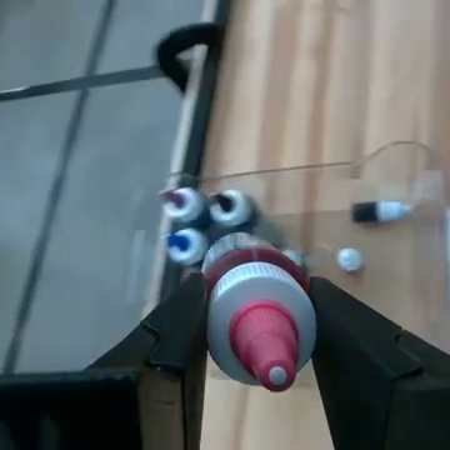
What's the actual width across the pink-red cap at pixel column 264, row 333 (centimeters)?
1.4 cm.
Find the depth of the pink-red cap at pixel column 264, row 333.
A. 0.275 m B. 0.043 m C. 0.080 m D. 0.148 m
C. 0.080 m
